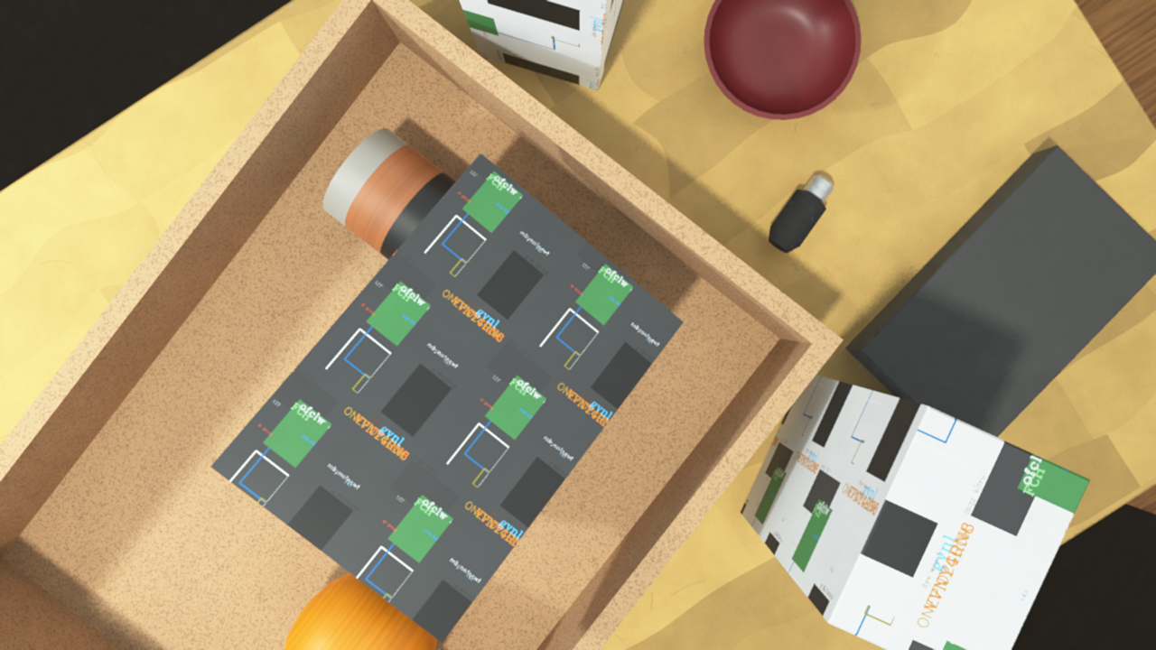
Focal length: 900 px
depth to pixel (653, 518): 0.49 metres
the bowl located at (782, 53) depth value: 0.52 metres
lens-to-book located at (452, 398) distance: 0.41 metres
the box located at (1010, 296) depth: 0.50 metres
